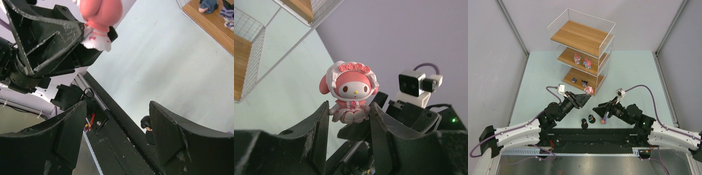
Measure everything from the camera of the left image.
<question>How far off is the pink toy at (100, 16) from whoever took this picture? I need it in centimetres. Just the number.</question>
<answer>12.0</answer>
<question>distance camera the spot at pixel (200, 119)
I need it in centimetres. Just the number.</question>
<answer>28.5</answer>
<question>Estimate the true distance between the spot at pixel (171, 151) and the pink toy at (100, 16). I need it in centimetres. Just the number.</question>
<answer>11.6</answer>
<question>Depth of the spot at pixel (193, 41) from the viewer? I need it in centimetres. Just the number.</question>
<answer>37.6</answer>
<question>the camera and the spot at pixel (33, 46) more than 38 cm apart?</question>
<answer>No.</answer>
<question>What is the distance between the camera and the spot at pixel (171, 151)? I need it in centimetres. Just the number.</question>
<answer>8.8</answer>
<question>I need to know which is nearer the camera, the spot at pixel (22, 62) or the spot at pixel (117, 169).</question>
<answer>spot at pixel (22, 62)</answer>
